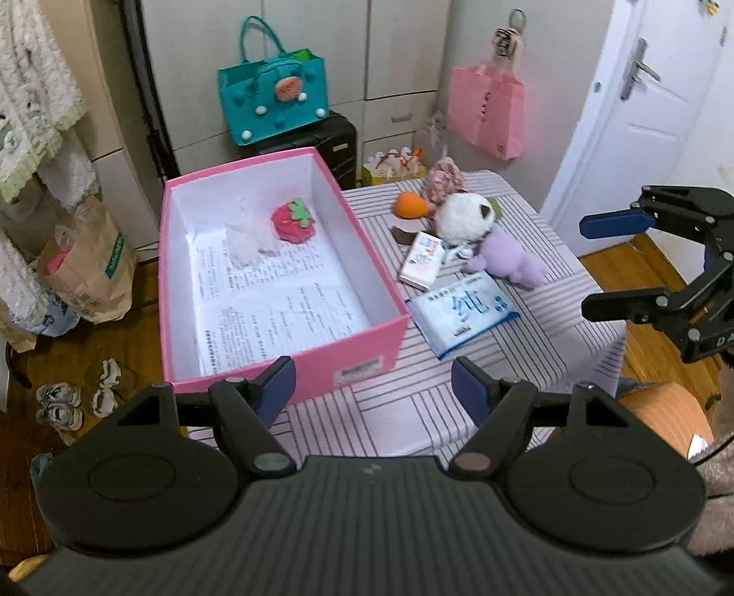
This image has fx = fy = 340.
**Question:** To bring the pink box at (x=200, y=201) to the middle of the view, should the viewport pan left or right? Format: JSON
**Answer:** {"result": "left"}

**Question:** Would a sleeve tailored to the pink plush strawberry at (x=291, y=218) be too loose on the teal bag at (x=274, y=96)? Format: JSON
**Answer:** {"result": "no"}

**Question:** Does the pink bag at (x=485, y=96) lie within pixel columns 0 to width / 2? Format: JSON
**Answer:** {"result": "no"}

